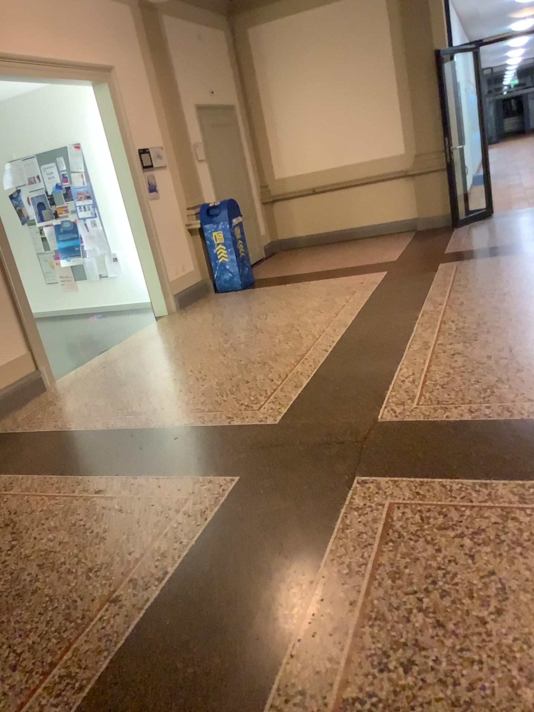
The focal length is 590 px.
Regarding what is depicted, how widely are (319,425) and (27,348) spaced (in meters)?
2.74

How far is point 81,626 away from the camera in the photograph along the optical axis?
2059 millimetres

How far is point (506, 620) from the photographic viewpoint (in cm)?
171

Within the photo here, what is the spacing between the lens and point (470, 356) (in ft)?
11.9

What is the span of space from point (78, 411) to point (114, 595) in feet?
7.12

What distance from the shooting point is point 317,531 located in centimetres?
229

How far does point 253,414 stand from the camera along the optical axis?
3502 mm

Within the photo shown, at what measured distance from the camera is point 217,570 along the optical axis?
2186mm

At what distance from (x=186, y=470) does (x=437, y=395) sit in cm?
140

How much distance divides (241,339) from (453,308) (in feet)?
5.65

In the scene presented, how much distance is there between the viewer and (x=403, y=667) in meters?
1.63

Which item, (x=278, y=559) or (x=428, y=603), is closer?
(x=428, y=603)

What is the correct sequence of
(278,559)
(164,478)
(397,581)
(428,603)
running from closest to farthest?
(428,603), (397,581), (278,559), (164,478)

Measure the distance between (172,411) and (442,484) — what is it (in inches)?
76.5

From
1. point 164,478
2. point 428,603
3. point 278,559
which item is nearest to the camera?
point 428,603

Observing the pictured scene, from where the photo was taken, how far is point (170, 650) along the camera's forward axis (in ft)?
6.08

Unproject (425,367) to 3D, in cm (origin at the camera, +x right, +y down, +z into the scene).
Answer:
(98, 12, 361)

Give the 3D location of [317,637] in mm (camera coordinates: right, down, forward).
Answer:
(156, 875, 1785)

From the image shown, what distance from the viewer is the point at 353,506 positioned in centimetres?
238

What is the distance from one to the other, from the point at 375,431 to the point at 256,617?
1287 mm

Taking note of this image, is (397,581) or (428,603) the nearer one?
(428,603)

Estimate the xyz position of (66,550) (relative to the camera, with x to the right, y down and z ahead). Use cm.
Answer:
(-85, 86, 251)
